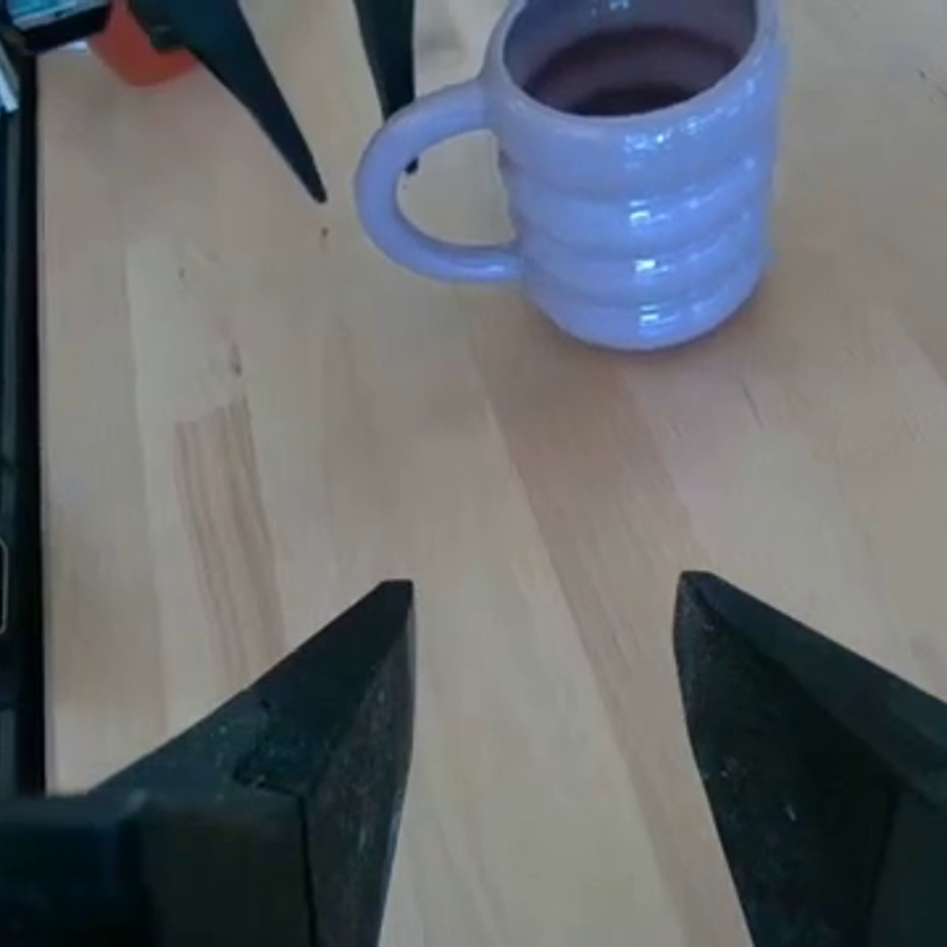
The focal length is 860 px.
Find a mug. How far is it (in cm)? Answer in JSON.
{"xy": [637, 161], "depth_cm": 22.6}
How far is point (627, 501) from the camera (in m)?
0.29
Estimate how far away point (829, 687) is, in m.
0.07
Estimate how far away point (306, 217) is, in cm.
39.4
